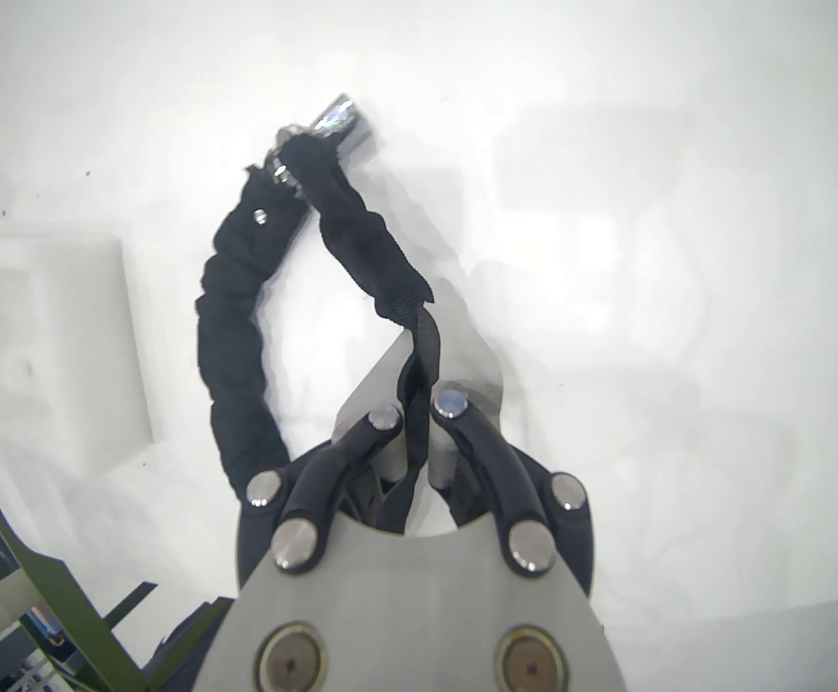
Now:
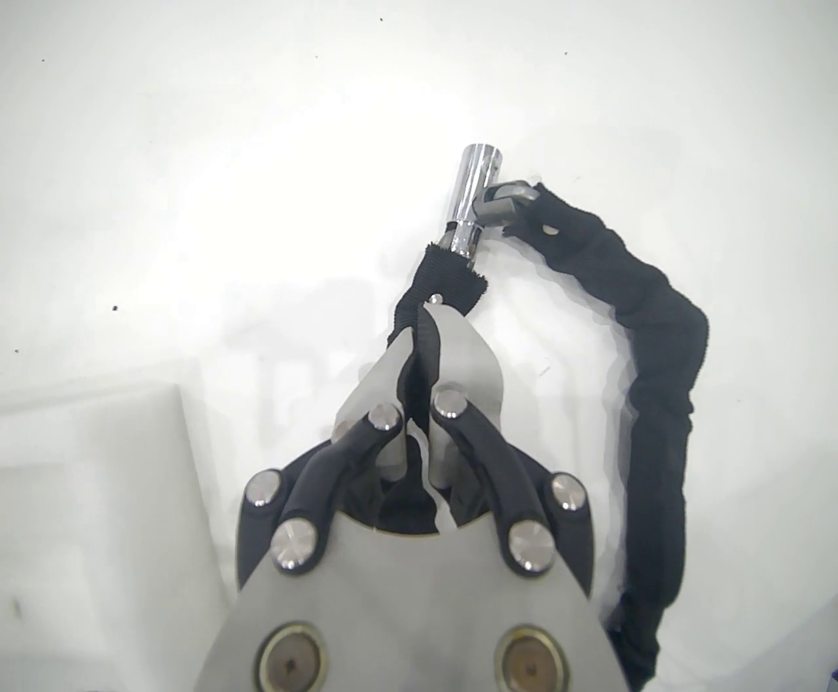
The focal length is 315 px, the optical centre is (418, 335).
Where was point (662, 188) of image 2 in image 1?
[534, 123]
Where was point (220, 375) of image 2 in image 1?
[142, 239]
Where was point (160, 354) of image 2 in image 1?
[110, 215]
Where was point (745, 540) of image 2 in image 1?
hidden
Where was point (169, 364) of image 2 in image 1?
[114, 224]
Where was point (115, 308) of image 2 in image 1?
[88, 175]
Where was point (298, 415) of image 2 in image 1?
[186, 282]
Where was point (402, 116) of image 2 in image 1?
[283, 16]
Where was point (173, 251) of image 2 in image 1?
[118, 135]
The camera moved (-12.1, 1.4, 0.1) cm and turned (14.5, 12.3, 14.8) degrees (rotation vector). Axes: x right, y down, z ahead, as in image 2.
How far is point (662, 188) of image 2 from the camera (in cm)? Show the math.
In image 1: (534, 123)
Lens distortion: too large to triangulate
Depth: about 14.8 cm
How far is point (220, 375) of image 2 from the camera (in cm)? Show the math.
In image 1: (142, 239)
Lens distortion: too large to triangulate
Depth: about 14.9 cm
